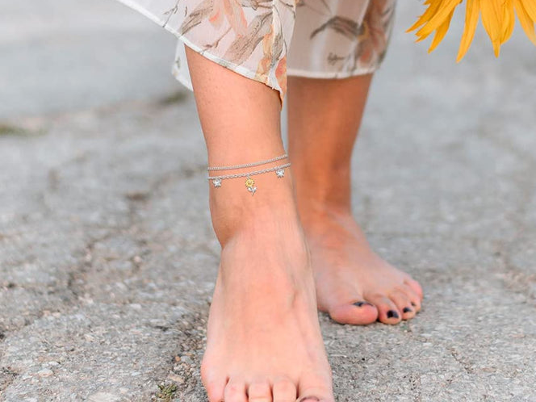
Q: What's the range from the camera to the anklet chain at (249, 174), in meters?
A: 1.180
